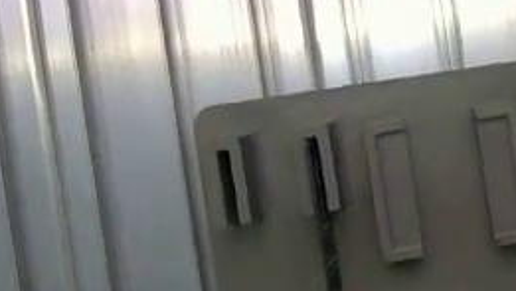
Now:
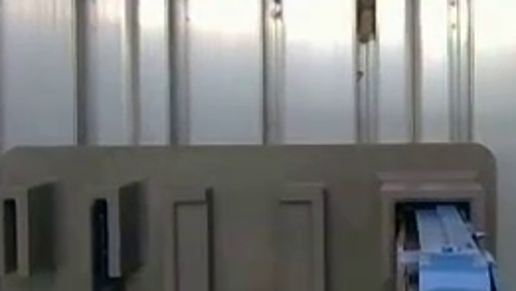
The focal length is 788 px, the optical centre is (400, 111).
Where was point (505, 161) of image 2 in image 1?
out of view
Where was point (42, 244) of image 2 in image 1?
[253, 194]
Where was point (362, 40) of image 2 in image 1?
out of view
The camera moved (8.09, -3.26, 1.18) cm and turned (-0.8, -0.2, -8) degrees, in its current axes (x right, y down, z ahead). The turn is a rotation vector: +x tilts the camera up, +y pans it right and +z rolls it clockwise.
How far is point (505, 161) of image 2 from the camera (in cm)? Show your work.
Match in image 1: out of view, so can't triangulate
Depth ≈ 33.5 cm
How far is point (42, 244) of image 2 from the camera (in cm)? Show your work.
Match in image 1: (253, 194)
Lens distortion: small
Without the rotation = (253, 194) rotated by (0.8, 0.2, 8) degrees = (247, 162)
Disparity in x = 247 - 42 = 205 px
Pixels from centre = 247 - 400 = -153 px
Depth = (focal length · move right - pixels from centre · move ahead) / disparity = (788 · 8.09 - (-153) · 1.18) / 205 = (6374.92 - (-180.54)) / 205 = 6555.46 / 205 = 32.0 cm
